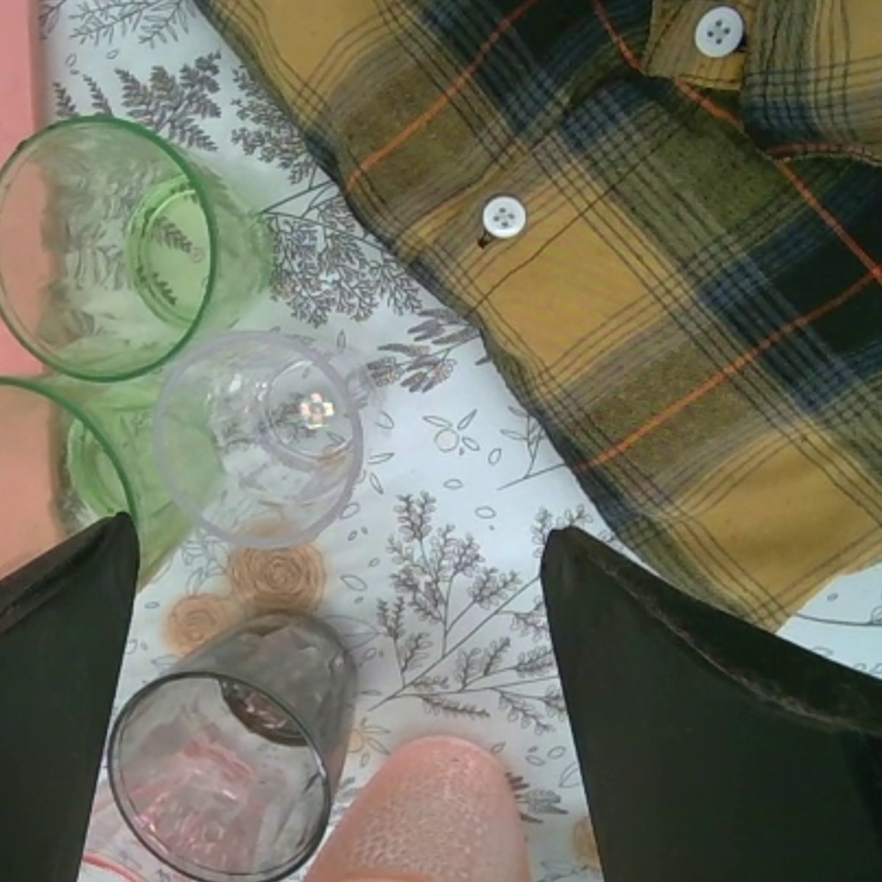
the plaid cloth seen at column 764, row 320 horizontal side vs hand: right
distance from camera to the plaid cloth seen at column 764, row 320: 24 centimeters
